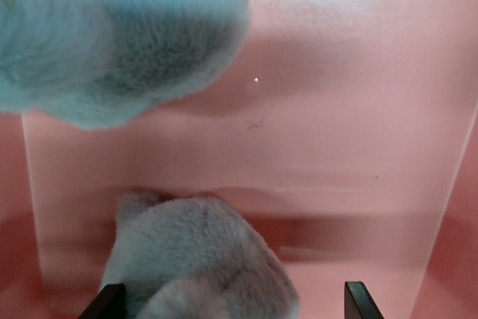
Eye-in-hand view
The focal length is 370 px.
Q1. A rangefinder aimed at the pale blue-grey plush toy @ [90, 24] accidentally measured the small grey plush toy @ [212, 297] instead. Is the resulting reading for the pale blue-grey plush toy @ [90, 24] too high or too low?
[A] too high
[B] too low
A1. [A]

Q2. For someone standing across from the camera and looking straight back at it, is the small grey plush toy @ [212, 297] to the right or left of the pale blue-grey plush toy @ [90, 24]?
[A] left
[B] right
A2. [A]

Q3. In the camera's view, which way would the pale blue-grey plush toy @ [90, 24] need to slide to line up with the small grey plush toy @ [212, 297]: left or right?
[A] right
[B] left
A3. [A]

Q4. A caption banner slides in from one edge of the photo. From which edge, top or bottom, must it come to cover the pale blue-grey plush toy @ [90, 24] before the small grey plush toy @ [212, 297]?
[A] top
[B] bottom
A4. [A]

